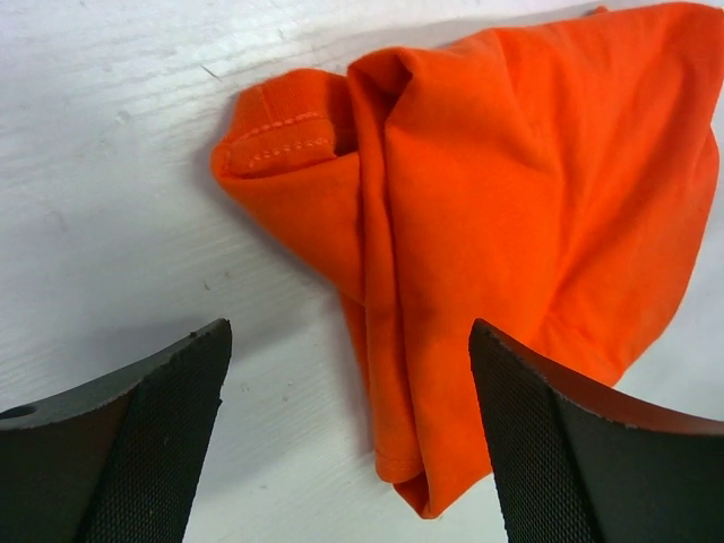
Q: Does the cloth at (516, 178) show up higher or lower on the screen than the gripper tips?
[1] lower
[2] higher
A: [2]
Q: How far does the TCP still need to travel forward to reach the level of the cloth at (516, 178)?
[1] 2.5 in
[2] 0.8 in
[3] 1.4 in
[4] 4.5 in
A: [1]
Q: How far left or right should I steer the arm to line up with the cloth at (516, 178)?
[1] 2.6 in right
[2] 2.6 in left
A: [1]
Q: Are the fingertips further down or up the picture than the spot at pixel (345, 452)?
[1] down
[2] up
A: [2]
